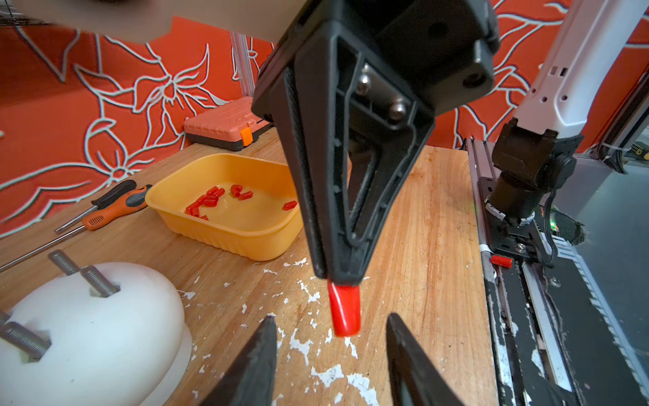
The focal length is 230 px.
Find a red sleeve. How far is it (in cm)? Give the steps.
Position in the image: (345, 308)
Endpoints: (330, 308), (360, 306)
Span in pixels = √((360 − 330)² + (308 − 306)²) = 30 px
Real span ≈ 1.2 cm
Distance = focal length × real span ÷ span in pixels = 230 × 1.2 ÷ 30 = 9.2 cm
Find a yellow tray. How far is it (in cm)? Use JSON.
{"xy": [225, 239], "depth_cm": 31.0}
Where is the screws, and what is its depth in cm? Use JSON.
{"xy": [95, 279], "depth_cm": 16.3}
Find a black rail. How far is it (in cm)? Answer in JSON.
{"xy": [561, 334], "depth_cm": 24.7}
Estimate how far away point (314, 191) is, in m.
0.083
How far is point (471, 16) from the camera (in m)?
0.073
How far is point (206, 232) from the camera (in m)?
0.321
